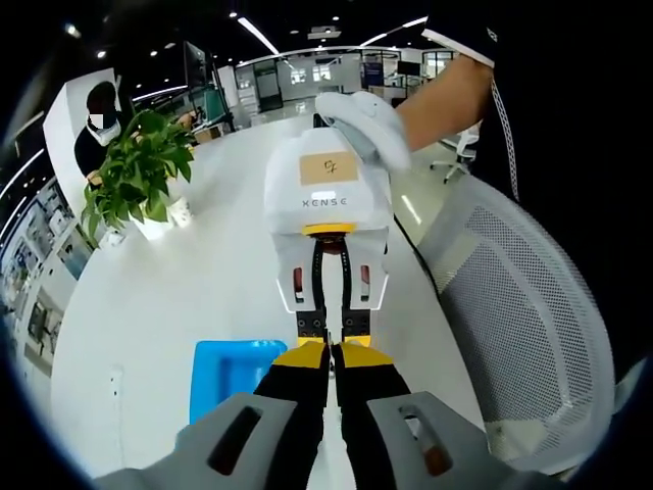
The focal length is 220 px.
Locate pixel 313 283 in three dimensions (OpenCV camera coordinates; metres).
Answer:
(-0.012, 0.028, 0.158)

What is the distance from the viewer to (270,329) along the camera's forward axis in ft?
0.92

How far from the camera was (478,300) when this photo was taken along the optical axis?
9.95 inches

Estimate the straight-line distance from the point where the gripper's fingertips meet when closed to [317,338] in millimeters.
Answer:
45

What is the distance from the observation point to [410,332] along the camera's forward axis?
25.5cm

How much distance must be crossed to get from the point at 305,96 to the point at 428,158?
3862mm

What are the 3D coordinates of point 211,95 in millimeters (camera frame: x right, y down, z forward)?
(-847, -1081, 1089)

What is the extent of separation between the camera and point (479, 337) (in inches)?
9.01

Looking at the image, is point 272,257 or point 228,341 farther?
point 272,257

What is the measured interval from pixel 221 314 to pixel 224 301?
0.03 meters

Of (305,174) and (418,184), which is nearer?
(305,174)

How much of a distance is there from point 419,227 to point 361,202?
1.55 m

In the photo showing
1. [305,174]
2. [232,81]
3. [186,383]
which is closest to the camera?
[305,174]

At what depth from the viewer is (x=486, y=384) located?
18.7cm

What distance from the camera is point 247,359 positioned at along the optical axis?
23.9cm

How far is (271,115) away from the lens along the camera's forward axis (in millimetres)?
4005

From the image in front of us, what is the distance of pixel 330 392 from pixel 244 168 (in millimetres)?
752

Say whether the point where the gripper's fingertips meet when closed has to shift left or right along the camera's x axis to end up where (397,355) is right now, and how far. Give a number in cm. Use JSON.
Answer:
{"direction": "right", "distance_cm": 8.1}

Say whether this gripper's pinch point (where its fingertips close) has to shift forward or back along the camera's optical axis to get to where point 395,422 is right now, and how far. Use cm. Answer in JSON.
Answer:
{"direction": "back", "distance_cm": 7.3}

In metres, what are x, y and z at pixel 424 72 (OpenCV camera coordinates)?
(2.311, -4.205, 3.575)

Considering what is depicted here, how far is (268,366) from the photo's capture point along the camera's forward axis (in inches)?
9.38

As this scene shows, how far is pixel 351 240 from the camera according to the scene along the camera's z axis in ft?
0.50

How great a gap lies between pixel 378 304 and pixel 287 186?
11.0 cm

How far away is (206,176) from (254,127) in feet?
2.79

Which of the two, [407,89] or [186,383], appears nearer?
[186,383]

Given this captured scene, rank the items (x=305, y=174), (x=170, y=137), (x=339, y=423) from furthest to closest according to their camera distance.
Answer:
(x=170, y=137) > (x=339, y=423) > (x=305, y=174)

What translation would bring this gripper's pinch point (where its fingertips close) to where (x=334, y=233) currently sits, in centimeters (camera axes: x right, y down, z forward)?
(-0.1, -6.5, -1.1)
